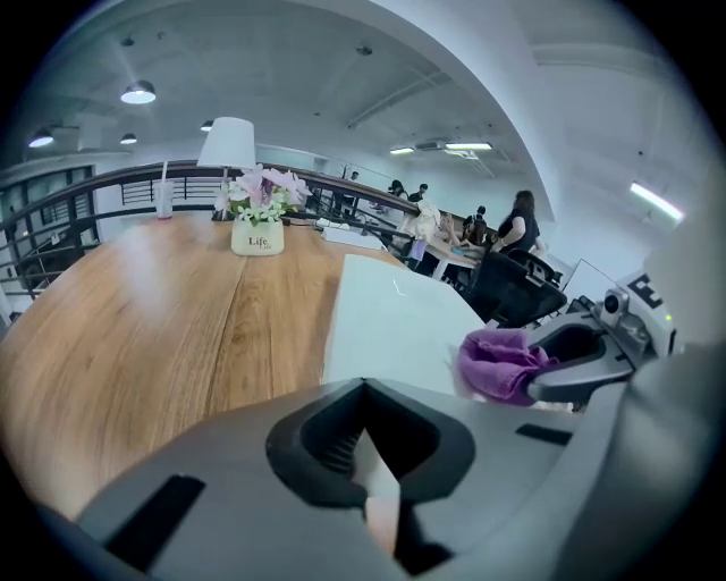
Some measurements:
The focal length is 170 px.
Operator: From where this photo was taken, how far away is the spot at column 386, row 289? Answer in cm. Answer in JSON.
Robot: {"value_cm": 23.8}
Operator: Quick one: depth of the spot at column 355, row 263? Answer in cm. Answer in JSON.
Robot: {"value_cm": 29.0}
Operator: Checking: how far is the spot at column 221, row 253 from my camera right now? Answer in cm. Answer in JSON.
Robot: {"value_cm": 32.0}
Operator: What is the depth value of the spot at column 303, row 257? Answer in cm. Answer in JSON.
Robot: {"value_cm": 41.5}
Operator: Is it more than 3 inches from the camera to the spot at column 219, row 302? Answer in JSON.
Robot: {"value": true}
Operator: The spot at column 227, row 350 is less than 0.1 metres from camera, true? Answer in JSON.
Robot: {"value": false}
